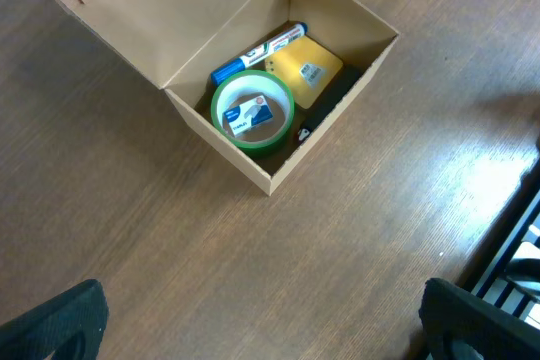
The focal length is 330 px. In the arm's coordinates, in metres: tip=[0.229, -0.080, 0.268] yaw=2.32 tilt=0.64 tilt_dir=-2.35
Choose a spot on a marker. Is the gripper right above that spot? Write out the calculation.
Marker: pixel (252, 58)
Where the gripper would land: (273, 255)
Gap right in the picture ≈ -0.025 m
Gap up in the picture ≈ 0.217 m
Picture right, in the arm's axes = (cos(yaw), sin(yaw)) = (cos(2.32), sin(2.32)) = (-0.681, 0.732)
Picture up, in the arm's axes = (-sin(yaw), cos(yaw)) = (-0.732, -0.681)
Move = gap right × picture right + gap up × picture up = -0.025 × (-0.681, 0.732) + 0.217 × (-0.732, -0.681) = (-0.142, -0.166) m
Target = tip + move = (0.229, -0.080) + (-0.142, -0.166) = (0.087, -0.246) m
Distance to move = √((-0.142)² + (-0.166)²) = 0.218 m
Lined up (within 0.02 m)? 0.218 ≥ 0.02, so no
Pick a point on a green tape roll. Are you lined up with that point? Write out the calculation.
Green tape roll: pixel (252, 81)
Where the gripper would land: (273, 255)
Gap right in the picture ≈ -0.025 m
Gap up in the picture ≈ 0.192 m
Picture right, in the arm's axes = (cos(yaw), sin(yaw)) = (cos(2.32), sin(2.32)) = (-0.681, 0.732)
Picture up, in the arm's axes = (-sin(yaw), cos(yaw)) = (-0.732, -0.681)
Move = gap right × picture right + gap up × picture up = -0.025 × (-0.681, 0.732) + 0.192 × (-0.732, -0.681) = (-0.124, -0.149) m
Target = tip + move = (0.229, -0.080) + (-0.124, -0.149) = (0.105, -0.229) m
Distance to move = √((-0.124)² + (-0.149)²) = 0.194 m
Lined up (within 0.02 m)? 0.194 ≥ 0.02, so no
